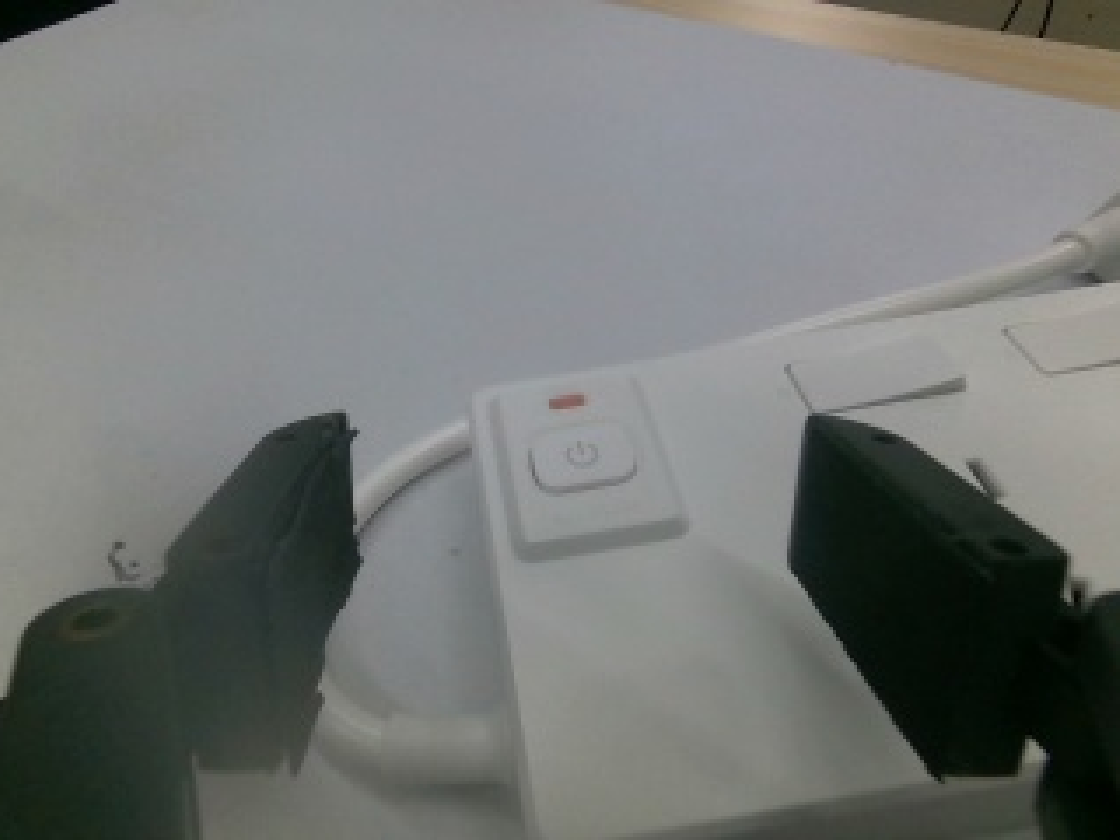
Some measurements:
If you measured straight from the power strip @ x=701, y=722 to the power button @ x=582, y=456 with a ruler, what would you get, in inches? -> approx. 1.9 in
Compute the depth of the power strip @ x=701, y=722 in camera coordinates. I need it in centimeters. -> approx. 10.2 cm
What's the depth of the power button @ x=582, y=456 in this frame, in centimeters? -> approx. 13.4 cm
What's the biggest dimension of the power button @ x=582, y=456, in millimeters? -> approx. 18 mm
